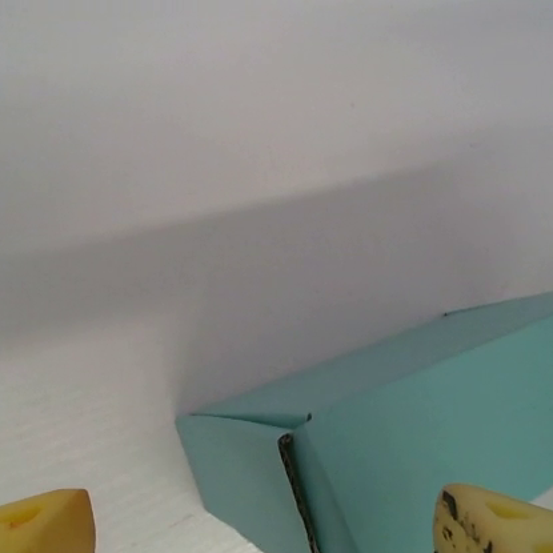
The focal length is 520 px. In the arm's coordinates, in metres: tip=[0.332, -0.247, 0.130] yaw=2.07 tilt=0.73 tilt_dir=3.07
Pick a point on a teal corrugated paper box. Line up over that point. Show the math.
Teal corrugated paper box: pixel (328, 463)
Going straight down, the gripper lands at: (132, 448)
Offset right in the picture ~ 0.023 m
Offset up in the picture ~ 0.006 m (measured parallel to the ground, though from here the point appears below the landing spot)
Picture right, in the arm's axes = (cos(yaw), sin(yaw)) = (cos(2.07), sin(2.07)) = (-0.479, 0.878)
Picture up, in the arm's axes = (-sin(yaw), cos(yaw)) = (-0.878, -0.479)
Move = offset right * picture right + offset up * picture up = 0.023 * (-0.479, 0.878) + 0.006 * (-0.878, -0.479) = (-0.016, 0.017) m
Goal = tip + move = (0.332, -0.247) + (-0.016, 0.017) = (0.316, -0.230) m
Length of the move = sqrt((-0.016)**2 + 0.017**2) = 0.023 m
Lined up to begin with (within 0.02 m)? 0.023 >= 0.02, so no
